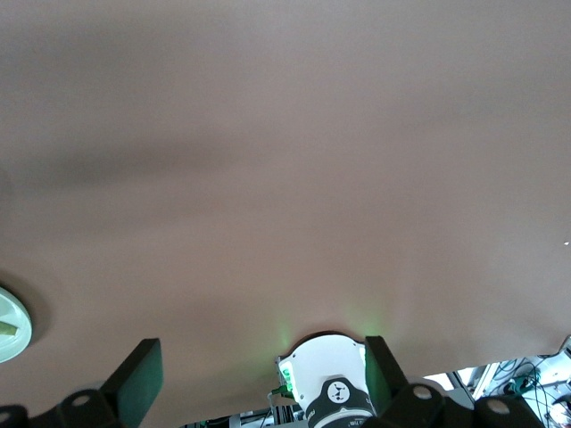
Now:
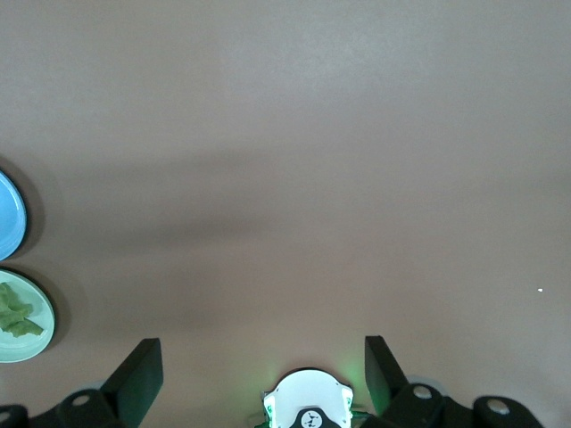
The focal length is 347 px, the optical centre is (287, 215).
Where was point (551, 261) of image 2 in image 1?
out of view
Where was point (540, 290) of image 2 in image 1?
[566, 243]
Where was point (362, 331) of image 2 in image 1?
[383, 293]
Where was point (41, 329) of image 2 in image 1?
[15, 327]
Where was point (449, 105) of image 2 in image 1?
[528, 37]
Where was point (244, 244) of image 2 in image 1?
[259, 218]
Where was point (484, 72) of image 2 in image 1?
out of view
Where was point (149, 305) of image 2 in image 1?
[145, 289]
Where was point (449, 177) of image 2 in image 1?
[505, 130]
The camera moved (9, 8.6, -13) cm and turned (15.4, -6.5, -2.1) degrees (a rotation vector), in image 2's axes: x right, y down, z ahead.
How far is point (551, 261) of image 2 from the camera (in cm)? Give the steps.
Match in image 1: out of view, so can't triangulate
Depth by eye ≈ 66.2 cm
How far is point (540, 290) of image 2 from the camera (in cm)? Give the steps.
Match in image 1: (566, 243)
Lens distortion: small
With the camera's turn undone = (566, 243) rotated by (-15.4, 6.5, 2.1) degrees = (658, 364)
Disparity in x = 658 - 540 = 118 px
Pixels from centre = 658 - 287 = 371 px
Depth = (focal length · move right - pixels from centre · move ahead) / disparity = (347 · 9 - 371 · (-13)) / 118 = (3123 - (-4823)) / 118 = 7946 / 118 = 67.3 cm
